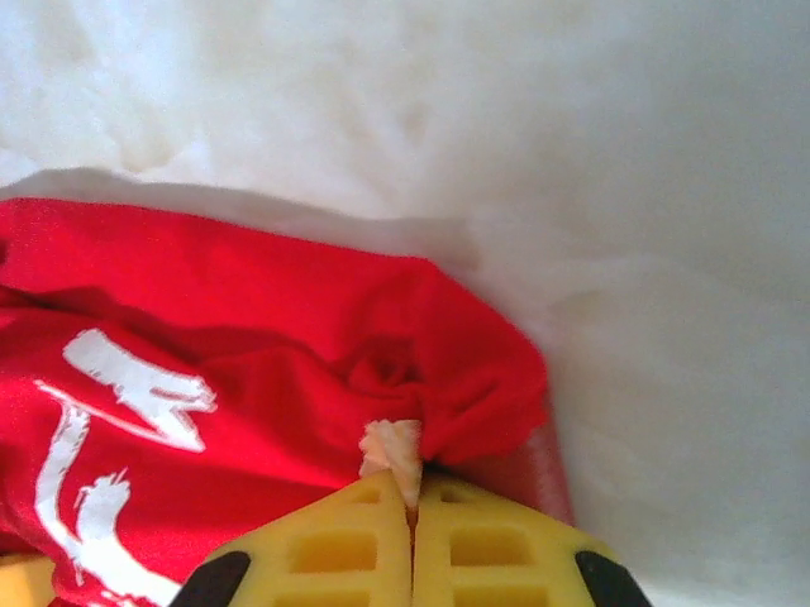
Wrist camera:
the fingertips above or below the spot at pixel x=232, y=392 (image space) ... below
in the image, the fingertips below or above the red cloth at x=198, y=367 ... below
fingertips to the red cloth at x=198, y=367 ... 5.1 centimetres
